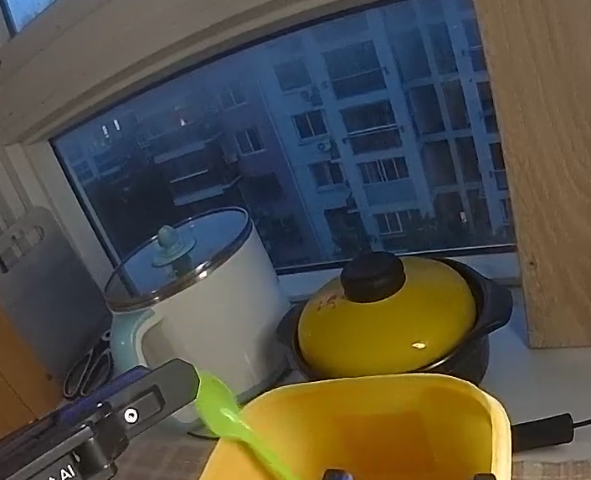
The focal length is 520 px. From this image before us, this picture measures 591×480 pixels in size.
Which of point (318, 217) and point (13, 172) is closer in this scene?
point (318, 217)

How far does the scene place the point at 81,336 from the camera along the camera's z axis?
73.2 cm

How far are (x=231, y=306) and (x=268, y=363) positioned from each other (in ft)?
0.246

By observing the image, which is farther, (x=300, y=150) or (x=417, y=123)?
(x=300, y=150)

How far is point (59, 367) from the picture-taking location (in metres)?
0.686

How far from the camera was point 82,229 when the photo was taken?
2.443 feet

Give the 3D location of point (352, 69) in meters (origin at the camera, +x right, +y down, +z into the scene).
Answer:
(0.050, -0.173, 0.500)

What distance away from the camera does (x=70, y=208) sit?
73.1 centimetres

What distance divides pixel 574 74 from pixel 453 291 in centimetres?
19.3

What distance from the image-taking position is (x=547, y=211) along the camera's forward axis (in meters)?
0.367

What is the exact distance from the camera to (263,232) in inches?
25.65

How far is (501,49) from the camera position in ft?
1.112

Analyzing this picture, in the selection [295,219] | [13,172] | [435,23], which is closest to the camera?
[435,23]

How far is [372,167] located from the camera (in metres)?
0.546

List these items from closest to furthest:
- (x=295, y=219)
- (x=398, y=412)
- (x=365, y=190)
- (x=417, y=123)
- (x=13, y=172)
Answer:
(x=398, y=412), (x=417, y=123), (x=365, y=190), (x=295, y=219), (x=13, y=172)

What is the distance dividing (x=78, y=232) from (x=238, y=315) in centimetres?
39.6

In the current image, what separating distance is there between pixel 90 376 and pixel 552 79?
0.659m

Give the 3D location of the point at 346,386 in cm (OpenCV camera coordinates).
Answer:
(2.5, 7.5, 25.5)

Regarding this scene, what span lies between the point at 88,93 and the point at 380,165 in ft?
1.157

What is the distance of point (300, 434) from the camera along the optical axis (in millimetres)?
270

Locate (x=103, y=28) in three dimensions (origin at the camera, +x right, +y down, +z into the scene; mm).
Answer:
(-217, -237, 507)

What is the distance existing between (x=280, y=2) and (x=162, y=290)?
27.4 cm

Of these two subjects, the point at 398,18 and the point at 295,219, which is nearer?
the point at 398,18
